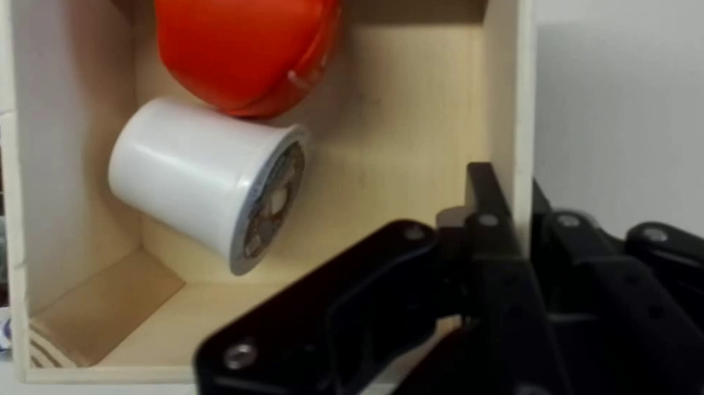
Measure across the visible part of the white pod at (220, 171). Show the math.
Real span ≈ 5.7 cm
Opposite edges: (131, 118), (288, 212)
Span in pixels = √((288 - 131)² + (212 - 118)²) = 183 px
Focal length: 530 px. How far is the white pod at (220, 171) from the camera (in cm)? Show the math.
Depth = focal length × real span / span in pixels = 530 × 5.7 / 183 = 16.5 cm
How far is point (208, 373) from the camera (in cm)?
7.9
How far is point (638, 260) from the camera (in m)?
0.105
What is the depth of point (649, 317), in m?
0.087
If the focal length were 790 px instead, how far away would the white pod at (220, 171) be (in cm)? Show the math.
Depth = focal length × real span / span in pixels = 790 × 5.7 / 183 = 24.6 cm
